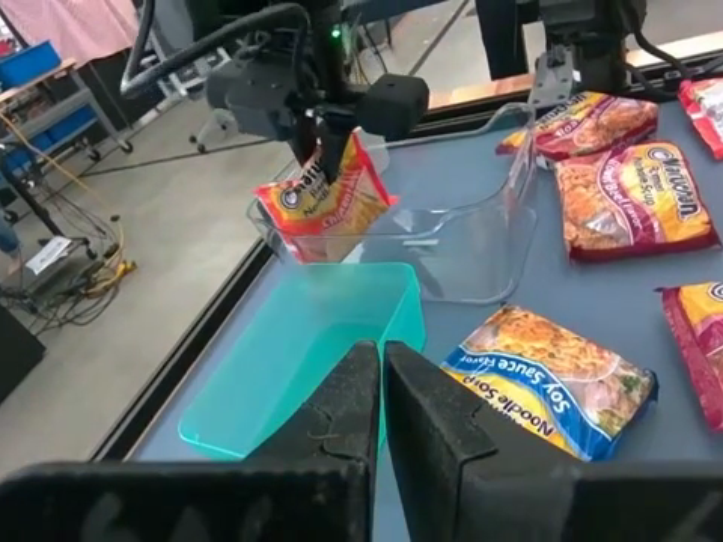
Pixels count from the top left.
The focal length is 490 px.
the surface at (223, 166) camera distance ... 3.60 m
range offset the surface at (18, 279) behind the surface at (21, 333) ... 0.66 m
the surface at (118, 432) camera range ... 0.42 m
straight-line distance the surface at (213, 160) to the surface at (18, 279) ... 1.59 m
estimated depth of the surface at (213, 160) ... 3.78 m
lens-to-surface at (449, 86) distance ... 3.07 m
